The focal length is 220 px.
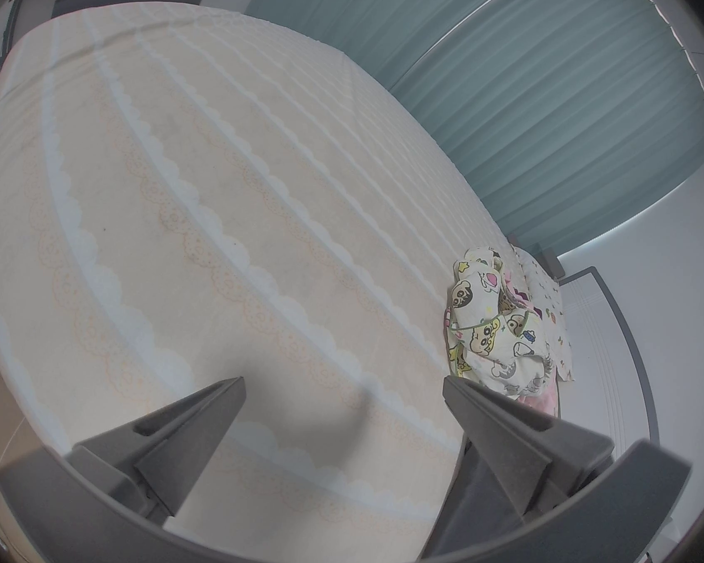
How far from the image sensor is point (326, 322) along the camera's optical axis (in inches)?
6.19

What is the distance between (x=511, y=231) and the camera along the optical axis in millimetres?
1392

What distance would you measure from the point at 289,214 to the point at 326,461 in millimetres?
184

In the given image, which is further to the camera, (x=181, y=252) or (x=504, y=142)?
(x=504, y=142)

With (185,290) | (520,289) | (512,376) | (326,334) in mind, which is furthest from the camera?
(520,289)

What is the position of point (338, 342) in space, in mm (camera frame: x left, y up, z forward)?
(10, -45, 157)

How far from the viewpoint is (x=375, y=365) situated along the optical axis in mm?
170

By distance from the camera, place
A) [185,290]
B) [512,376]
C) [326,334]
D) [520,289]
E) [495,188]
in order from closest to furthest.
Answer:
1. [185,290]
2. [326,334]
3. [512,376]
4. [520,289]
5. [495,188]

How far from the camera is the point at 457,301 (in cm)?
27.1

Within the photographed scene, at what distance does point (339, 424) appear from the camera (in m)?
0.130

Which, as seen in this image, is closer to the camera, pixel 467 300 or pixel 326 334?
pixel 326 334

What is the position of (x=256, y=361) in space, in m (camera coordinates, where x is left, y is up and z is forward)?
(0.054, -0.047, 0.115)

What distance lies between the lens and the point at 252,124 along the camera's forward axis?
0.611 ft

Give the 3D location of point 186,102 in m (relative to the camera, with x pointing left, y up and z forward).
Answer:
(0.164, 0.180, 0.139)

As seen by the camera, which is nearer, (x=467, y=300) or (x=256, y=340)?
(x=256, y=340)

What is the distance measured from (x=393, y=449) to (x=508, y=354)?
0.553 ft

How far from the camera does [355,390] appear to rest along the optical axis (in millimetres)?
149

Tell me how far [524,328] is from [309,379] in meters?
0.268

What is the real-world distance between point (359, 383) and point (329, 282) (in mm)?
82

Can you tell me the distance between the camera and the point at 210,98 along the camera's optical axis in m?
0.161

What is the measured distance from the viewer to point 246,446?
0.091 m

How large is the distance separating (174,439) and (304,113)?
1.186 ft

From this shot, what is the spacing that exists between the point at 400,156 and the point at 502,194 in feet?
4.208
